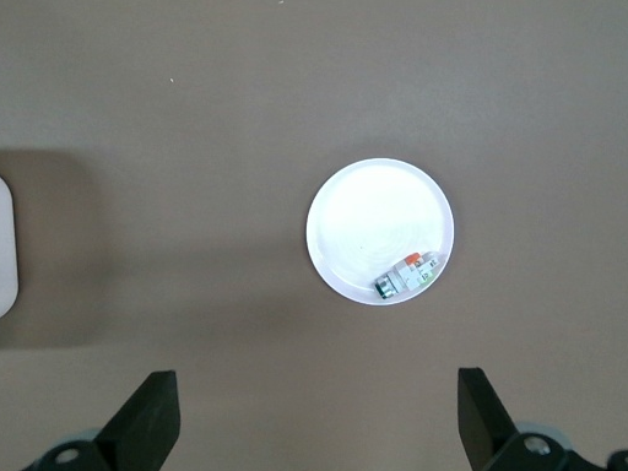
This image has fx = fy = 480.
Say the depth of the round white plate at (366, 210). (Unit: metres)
0.608 m
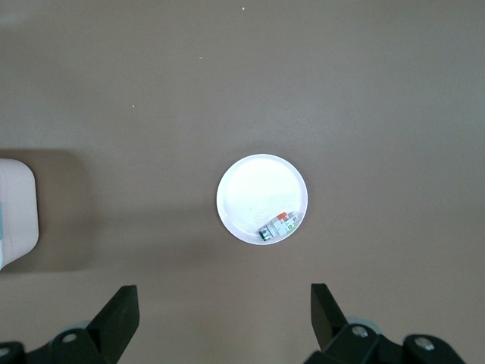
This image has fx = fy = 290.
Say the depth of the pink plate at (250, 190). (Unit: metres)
0.609 m
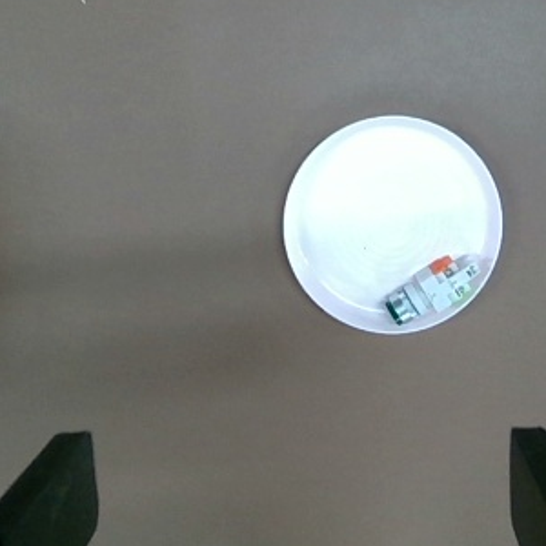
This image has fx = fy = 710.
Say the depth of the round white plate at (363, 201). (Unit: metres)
0.608 m
